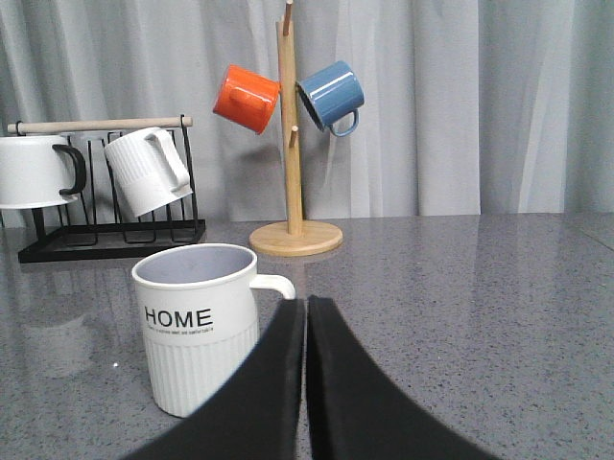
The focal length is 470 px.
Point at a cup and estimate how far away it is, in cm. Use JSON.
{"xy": [197, 325], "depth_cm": 29.2}
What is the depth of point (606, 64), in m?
0.701
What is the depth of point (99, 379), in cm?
36.1
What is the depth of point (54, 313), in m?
0.479
